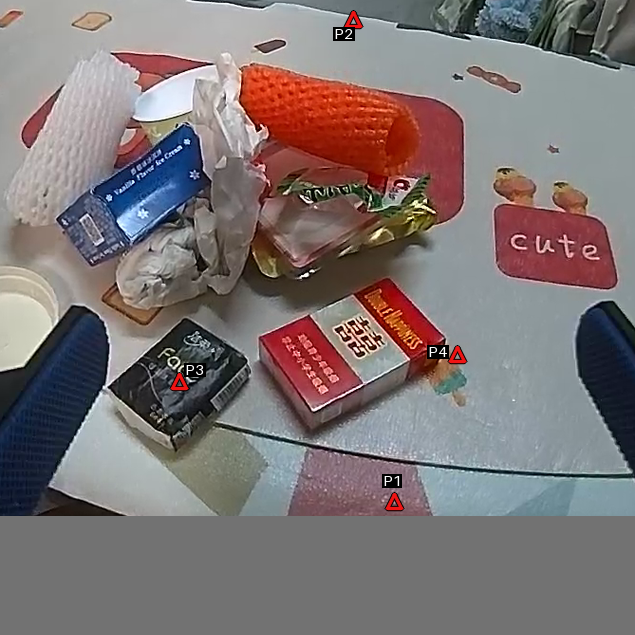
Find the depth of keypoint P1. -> About 28.2 cm.
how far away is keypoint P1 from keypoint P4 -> About 10.0 cm.
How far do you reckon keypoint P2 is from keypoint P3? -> About 49.9 cm.
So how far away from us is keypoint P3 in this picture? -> About 29.9 cm.
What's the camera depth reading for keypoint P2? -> About 64.1 cm.
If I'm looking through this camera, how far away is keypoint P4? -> About 34.0 cm.
